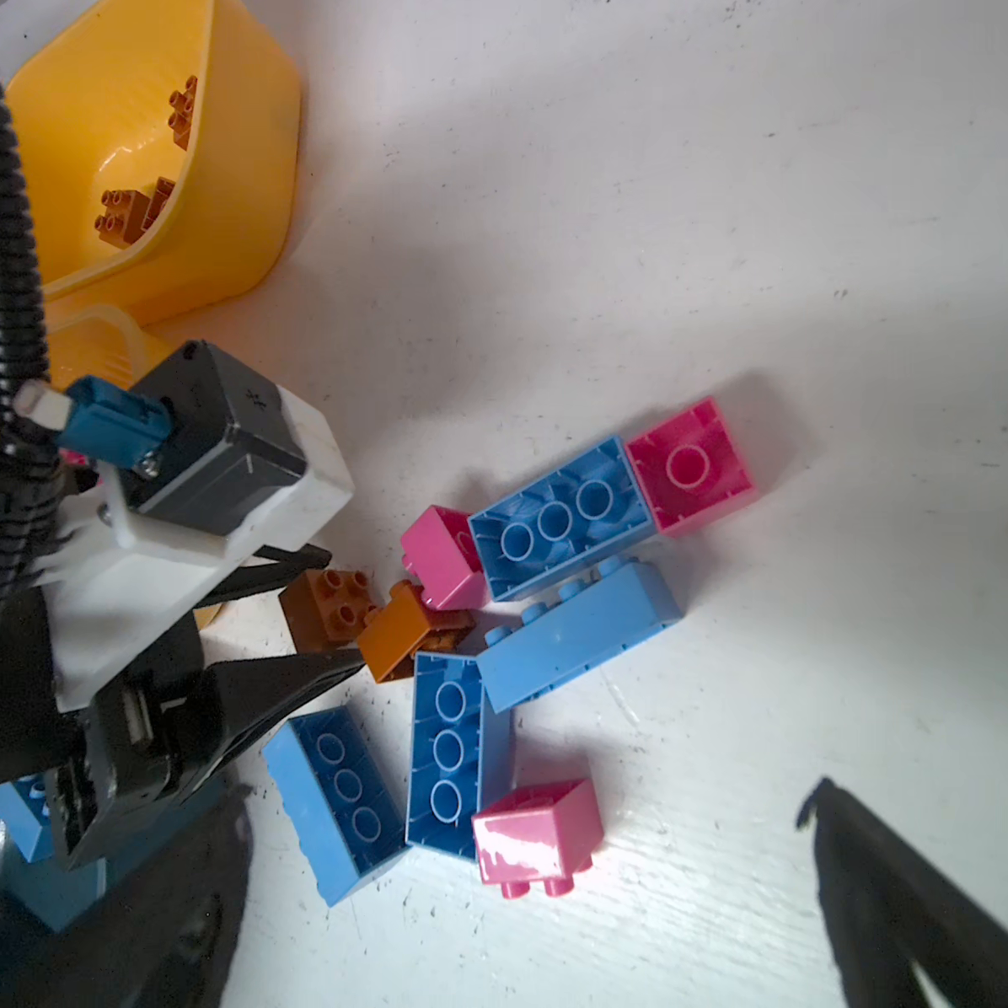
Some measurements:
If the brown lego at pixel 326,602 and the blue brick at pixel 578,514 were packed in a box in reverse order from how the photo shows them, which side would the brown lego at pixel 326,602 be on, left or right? right
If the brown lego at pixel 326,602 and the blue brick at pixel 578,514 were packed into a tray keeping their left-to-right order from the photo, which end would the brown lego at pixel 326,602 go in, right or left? left
